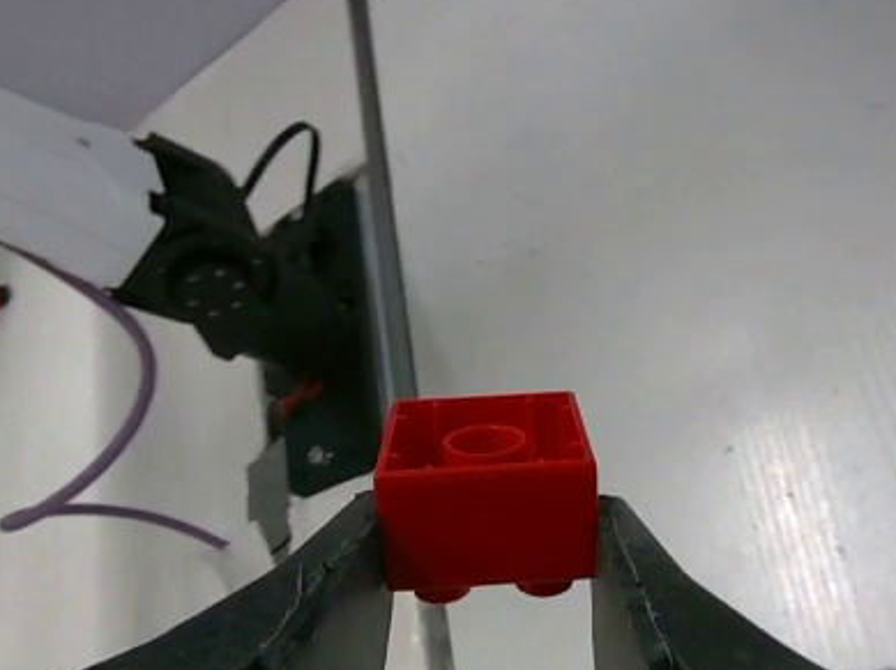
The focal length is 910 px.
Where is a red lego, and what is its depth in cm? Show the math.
Pixel: (484, 477)
Edges: (376, 503), (595, 492)
Apparent size = √((595 - 376)² + (503 - 492)²) = 219 px
Real size ≈ 3.1 cm
Depth = focal length × real size / apparent size = 910 × 3.1 / 219 = 12.9 cm
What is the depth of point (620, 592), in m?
0.103
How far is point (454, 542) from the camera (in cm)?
13.2
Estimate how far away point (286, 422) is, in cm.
55.1
